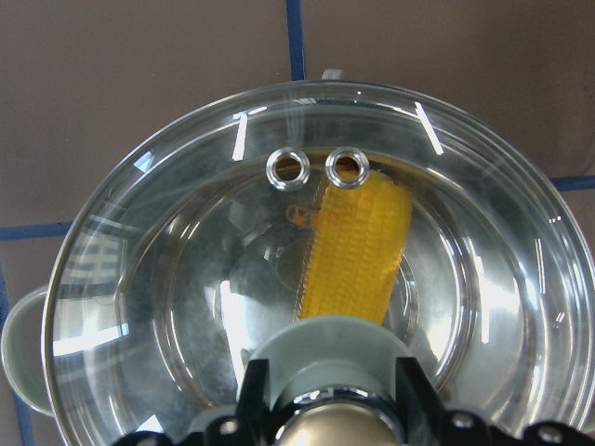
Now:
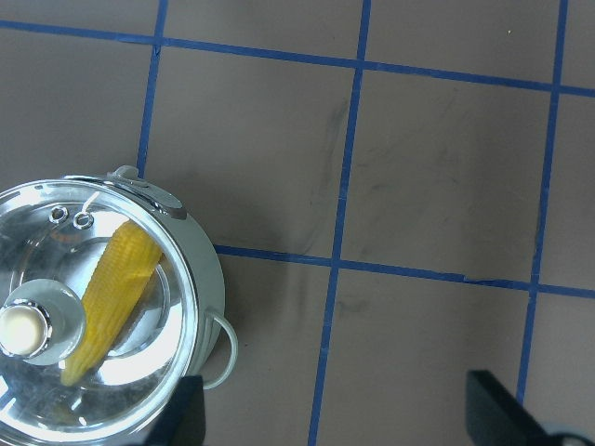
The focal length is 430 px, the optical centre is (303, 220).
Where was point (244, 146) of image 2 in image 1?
[464, 13]
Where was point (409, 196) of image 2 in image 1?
out of view
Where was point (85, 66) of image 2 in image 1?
out of view
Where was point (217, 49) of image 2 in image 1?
out of view
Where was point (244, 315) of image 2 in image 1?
hidden
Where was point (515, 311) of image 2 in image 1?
out of view
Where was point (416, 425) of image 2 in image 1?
out of view
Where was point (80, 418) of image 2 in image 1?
out of view
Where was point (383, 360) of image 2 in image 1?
out of view
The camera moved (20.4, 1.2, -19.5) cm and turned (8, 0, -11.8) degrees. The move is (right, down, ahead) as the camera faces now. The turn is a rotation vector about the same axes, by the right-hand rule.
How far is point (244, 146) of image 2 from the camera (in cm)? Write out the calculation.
Match in image 1: (464, 13)
Lens distortion: small
With the camera's turn undone = (464, 13) rotated by (-8, 0, 11.8) degrees = (487, 117)
Parallax in x = 487 - 244 = 243 px
Pixels from centre = 487 - 303 = 184 px
Depth = (focal length × move right - pixels from centre × move ahead) / parallax = (430 × 20.4 - 184 × (-19.5)) / 243 = (8772 - (-3588)) / 243 = 12360 / 243 = 50.9 cm
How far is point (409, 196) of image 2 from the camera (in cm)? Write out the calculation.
Match in image 1: out of view, so can't triangulate
Estimated depth ≈ 50.8 cm
